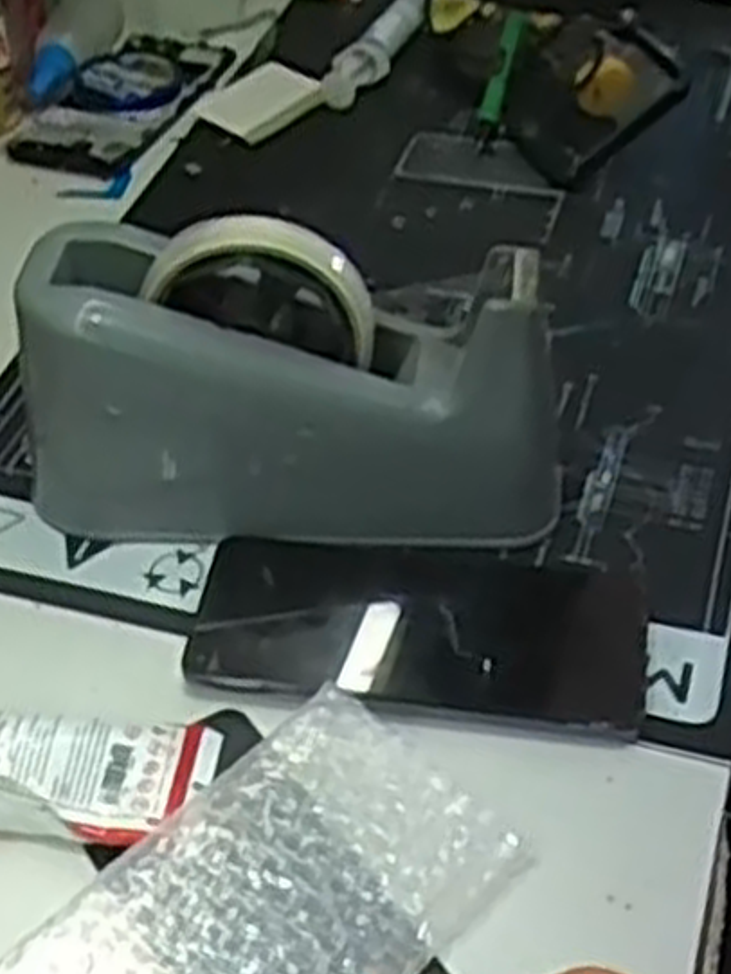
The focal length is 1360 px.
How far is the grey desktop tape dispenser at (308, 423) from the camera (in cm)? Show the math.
Opposite edges: (19, 376), (555, 386)
Physical size: about 20.2 cm
Size in pixels = sqrt((555 - 19)^2 + (386 - 376)^2) = 536 px
Distance = focal length * physical size / size in pixels = 1360 * 20.2 / 536 = 51.3 cm
